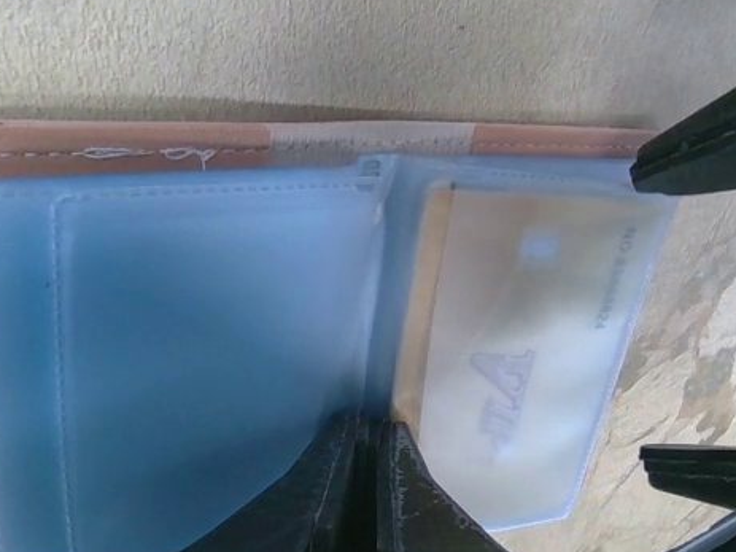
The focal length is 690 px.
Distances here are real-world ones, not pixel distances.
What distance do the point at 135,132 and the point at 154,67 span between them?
0.033ft

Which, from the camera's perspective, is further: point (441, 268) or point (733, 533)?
point (733, 533)

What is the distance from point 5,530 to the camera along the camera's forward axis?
0.11m

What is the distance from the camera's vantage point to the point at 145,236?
0.11 metres

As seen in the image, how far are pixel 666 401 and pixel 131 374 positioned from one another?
172mm

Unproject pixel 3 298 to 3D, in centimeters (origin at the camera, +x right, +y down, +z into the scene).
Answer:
(-5.2, 0.3, 10.1)

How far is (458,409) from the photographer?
15.4cm

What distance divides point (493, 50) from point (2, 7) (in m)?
0.08

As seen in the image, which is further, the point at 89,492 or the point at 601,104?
the point at 601,104

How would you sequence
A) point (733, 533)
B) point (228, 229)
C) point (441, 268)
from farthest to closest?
point (733, 533) > point (441, 268) > point (228, 229)

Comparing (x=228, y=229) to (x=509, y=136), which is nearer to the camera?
(x=228, y=229)

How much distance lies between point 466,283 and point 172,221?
0.06 m

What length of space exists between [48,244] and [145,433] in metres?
0.04

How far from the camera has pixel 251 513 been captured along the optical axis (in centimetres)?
8.9

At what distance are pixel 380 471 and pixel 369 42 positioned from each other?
72 mm

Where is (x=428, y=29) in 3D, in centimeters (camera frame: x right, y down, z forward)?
(1.1, -4.4, 12.5)

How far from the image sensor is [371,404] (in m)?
0.14

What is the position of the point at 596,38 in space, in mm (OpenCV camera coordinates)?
(48, -49, 143)

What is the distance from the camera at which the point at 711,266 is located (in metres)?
0.20

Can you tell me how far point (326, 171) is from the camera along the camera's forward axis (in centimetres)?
12.0

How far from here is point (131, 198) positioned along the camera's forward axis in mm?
104

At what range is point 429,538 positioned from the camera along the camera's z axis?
79 millimetres

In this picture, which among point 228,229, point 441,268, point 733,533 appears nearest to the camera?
point 228,229
